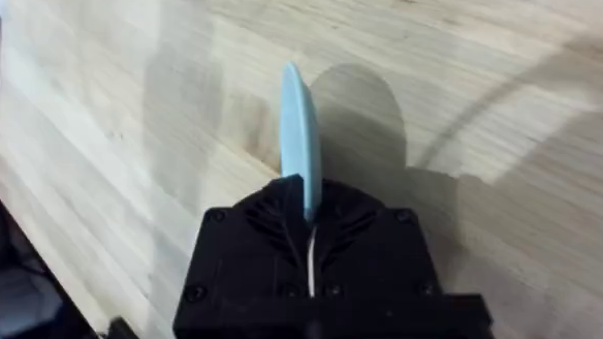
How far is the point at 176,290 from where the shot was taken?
1.311 feet

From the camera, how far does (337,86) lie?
256 millimetres

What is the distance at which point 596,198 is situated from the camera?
18.2 centimetres

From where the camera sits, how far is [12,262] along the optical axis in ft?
7.521

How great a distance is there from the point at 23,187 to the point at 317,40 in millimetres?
588

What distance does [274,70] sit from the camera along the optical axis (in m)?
0.287

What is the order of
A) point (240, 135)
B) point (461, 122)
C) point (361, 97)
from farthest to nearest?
point (240, 135) > point (361, 97) > point (461, 122)

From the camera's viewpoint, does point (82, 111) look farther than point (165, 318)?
Yes

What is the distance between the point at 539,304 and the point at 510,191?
62mm

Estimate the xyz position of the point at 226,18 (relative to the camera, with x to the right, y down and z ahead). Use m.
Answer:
(-0.062, -0.125, 0.309)

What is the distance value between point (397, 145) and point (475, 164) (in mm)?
47

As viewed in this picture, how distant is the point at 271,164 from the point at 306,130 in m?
0.133

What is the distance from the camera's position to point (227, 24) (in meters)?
0.309

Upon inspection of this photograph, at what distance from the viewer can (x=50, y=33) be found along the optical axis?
500 mm

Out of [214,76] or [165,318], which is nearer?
[214,76]

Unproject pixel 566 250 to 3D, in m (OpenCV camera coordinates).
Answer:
(0.136, 0.042, 0.192)

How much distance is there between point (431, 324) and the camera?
10.1 centimetres
